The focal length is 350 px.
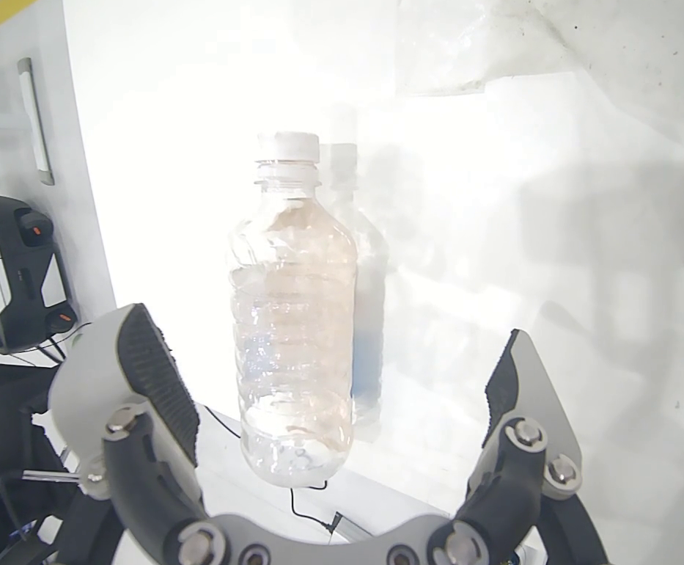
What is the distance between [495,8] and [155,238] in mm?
256

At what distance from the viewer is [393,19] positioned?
0.520 ft

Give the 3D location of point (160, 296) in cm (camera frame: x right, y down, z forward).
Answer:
(-15.4, 1.1, 29.1)

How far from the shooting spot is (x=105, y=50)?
0.25m

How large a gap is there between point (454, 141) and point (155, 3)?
0.683 ft

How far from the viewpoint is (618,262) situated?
0.458ft

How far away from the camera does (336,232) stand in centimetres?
16.9

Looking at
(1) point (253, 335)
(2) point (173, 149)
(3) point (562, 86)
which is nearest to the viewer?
(3) point (562, 86)

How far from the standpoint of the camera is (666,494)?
0.482ft

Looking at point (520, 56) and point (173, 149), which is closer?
point (520, 56)

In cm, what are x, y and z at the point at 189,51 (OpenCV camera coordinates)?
(-9.2, -13.9, 21.4)

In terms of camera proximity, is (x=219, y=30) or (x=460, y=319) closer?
(x=460, y=319)

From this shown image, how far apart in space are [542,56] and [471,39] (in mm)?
28

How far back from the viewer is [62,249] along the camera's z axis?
1.51 meters

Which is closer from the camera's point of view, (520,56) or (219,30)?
(520,56)

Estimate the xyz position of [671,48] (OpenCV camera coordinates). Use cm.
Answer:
(11.3, -8.1, 11.7)

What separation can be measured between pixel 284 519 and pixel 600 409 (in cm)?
146.5

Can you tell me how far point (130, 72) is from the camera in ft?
0.79

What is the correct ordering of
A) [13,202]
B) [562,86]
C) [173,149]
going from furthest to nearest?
[13,202]
[173,149]
[562,86]

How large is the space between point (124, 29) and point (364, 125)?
19.3 centimetres

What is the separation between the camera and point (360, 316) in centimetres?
20.3

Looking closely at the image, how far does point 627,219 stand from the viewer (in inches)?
5.32

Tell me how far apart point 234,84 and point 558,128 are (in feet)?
0.55
